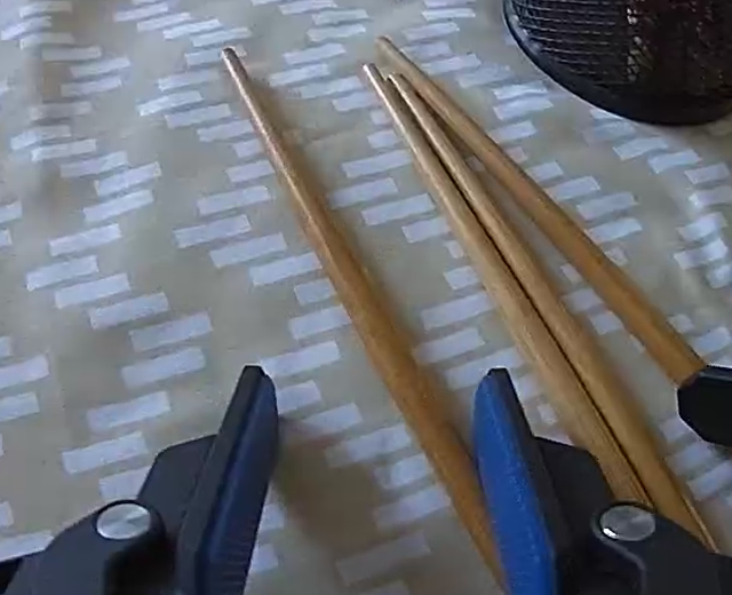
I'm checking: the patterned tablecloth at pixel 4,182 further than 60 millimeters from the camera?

yes

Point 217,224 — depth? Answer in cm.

approximately 14.9 centimeters

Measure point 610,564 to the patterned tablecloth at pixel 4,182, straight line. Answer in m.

approximately 0.147 meters

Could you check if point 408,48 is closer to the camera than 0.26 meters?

yes

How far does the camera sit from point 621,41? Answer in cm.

approximately 16.2 centimeters

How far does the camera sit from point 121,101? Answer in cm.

approximately 16.5 centimeters

